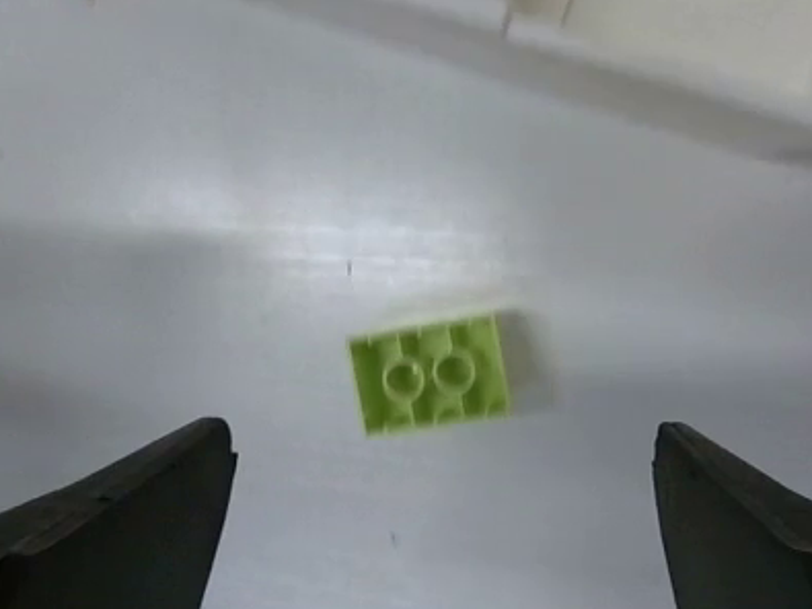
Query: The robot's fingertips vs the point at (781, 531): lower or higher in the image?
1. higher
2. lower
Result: 1
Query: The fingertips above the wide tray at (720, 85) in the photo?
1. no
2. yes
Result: 1
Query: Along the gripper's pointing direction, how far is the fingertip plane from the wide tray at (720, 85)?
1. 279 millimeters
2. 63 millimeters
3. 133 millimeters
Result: 2
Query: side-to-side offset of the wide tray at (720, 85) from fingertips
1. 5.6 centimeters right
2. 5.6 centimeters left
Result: 1
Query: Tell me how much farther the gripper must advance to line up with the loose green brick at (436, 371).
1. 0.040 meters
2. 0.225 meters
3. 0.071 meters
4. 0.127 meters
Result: 3
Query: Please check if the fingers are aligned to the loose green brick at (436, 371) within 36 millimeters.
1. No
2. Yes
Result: 1
